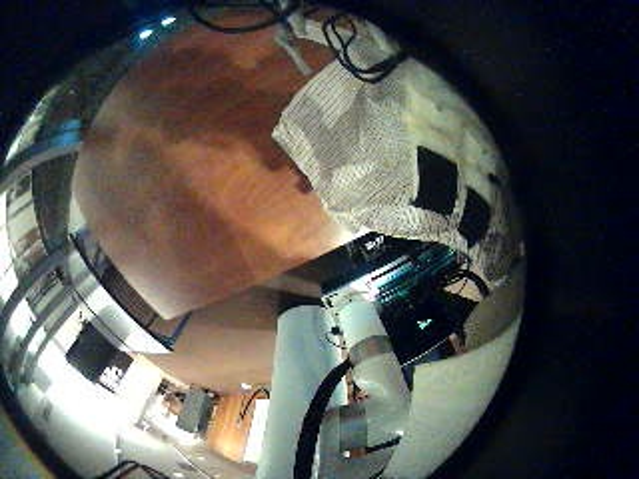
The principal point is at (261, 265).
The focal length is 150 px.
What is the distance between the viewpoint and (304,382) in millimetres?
669

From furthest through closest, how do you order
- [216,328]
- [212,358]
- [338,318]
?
[212,358] → [216,328] → [338,318]

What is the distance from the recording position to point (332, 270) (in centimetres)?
104.6

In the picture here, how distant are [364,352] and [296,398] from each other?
64.5 cm

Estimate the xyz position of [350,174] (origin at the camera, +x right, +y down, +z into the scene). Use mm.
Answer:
(119, -120, 158)

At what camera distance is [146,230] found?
265 millimetres

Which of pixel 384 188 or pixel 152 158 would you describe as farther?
pixel 152 158

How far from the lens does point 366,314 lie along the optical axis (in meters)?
0.273

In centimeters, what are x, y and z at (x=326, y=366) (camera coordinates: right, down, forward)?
(39.2, 59.7, 73.2)

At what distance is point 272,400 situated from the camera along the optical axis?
684 mm

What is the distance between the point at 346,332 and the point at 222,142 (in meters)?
0.417

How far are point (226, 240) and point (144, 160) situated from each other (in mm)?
220

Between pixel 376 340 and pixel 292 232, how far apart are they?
25.4 centimetres

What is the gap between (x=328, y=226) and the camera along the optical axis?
0.696 ft

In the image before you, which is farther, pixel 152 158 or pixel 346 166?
pixel 152 158

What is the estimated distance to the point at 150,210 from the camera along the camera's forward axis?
9.45 inches

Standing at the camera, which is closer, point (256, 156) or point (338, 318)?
point (256, 156)

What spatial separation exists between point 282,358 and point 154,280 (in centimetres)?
89.2

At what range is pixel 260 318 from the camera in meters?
1.449

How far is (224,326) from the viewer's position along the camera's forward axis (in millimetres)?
1623

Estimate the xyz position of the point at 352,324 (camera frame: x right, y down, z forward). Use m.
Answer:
(0.197, 0.126, 0.275)

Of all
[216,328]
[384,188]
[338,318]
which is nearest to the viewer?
[384,188]

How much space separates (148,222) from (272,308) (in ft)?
4.074
